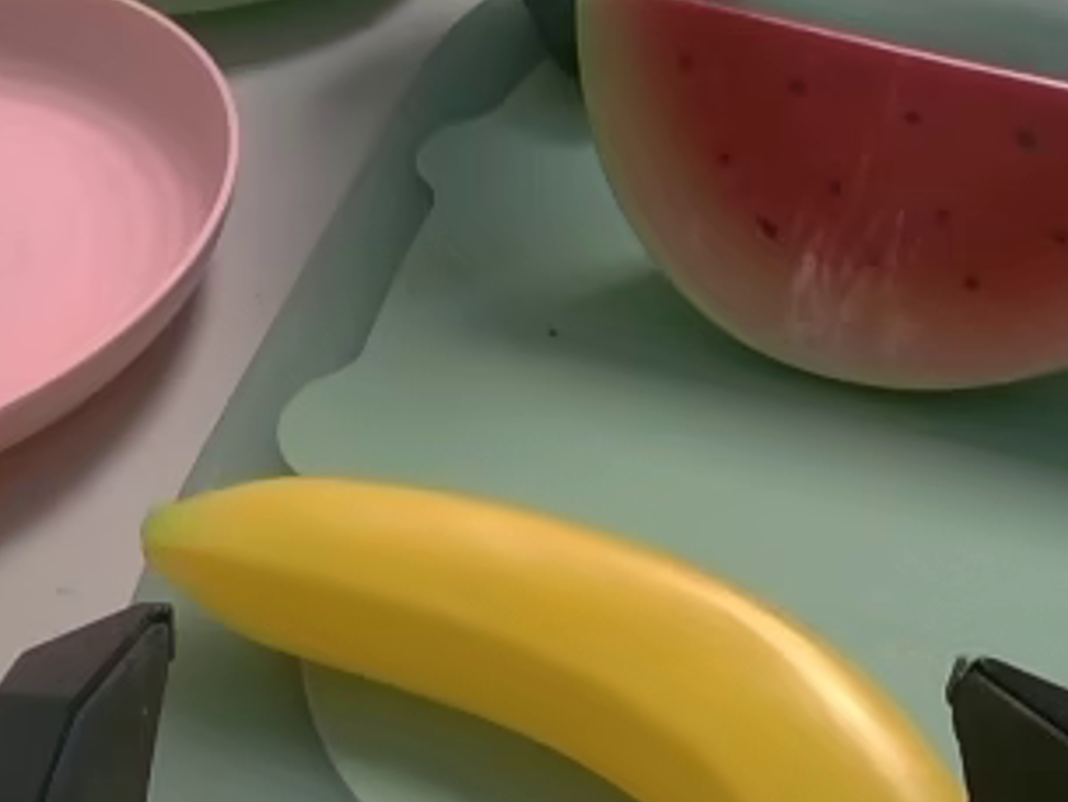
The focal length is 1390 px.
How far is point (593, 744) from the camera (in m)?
0.201
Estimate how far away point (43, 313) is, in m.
0.302
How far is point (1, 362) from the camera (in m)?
0.293
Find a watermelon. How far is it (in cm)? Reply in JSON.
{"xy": [887, 215], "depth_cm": 24.3}
